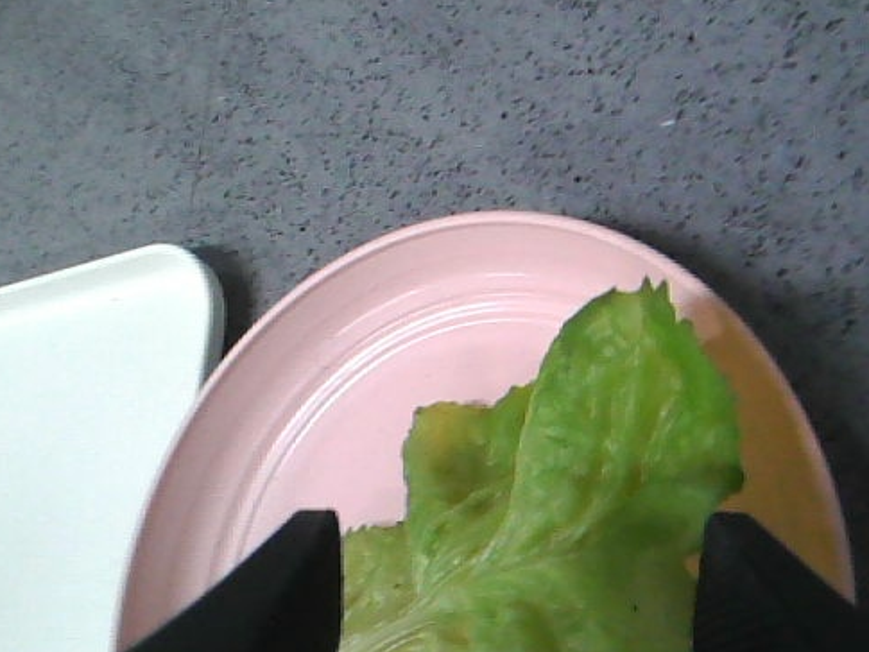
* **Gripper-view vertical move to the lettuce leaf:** down
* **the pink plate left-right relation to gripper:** left
